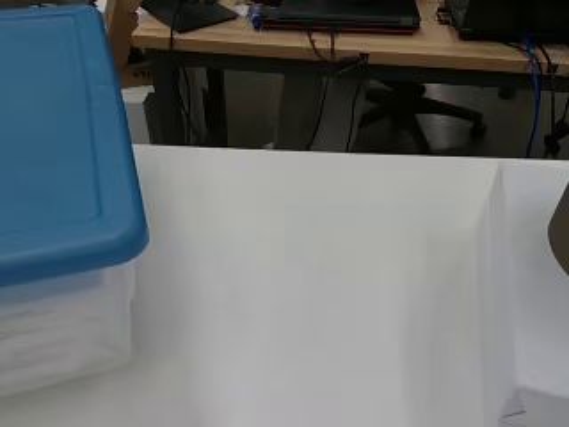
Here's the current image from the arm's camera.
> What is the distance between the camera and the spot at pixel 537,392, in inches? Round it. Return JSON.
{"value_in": 16}
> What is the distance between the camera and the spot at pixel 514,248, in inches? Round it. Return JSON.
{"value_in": 21}
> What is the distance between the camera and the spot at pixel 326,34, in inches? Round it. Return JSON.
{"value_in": 48}
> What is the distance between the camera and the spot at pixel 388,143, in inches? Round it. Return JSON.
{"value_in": 82}
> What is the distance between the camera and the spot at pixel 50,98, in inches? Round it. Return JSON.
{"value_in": 19}
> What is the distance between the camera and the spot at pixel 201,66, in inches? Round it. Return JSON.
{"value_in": 49}
